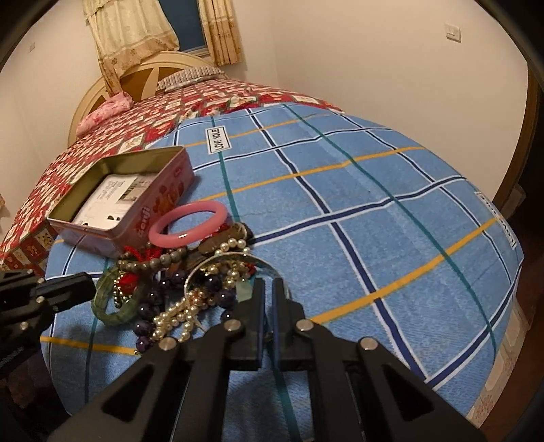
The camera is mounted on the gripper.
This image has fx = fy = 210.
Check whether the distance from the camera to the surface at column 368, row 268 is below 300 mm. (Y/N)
Y
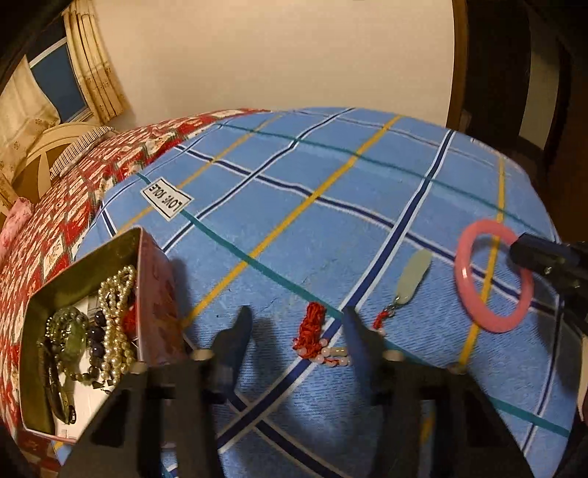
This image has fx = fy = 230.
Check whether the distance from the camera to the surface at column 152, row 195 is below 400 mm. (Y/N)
Y
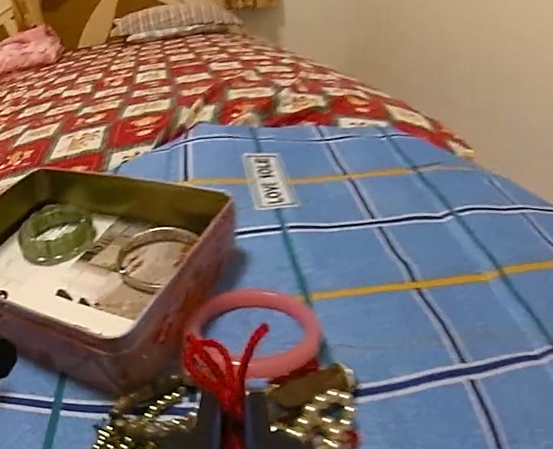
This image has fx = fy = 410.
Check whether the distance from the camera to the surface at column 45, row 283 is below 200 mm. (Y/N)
N
